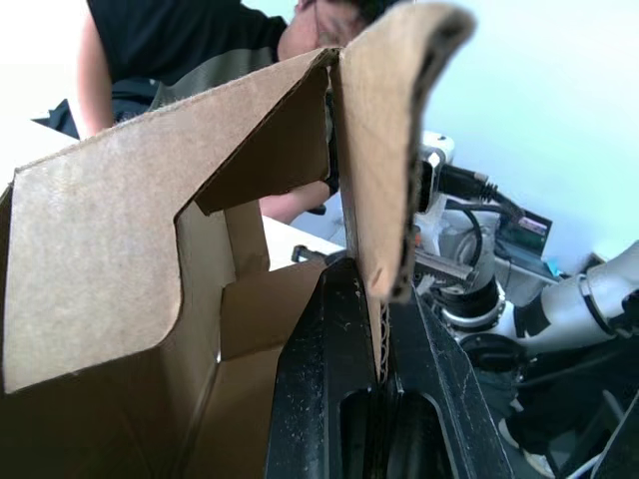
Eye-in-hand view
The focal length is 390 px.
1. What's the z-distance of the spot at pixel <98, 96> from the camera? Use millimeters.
811
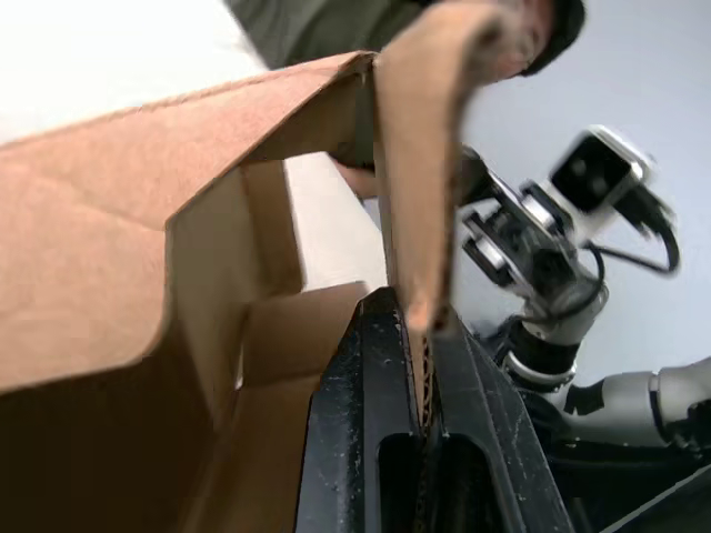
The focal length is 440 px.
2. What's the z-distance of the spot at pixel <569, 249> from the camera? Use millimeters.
272
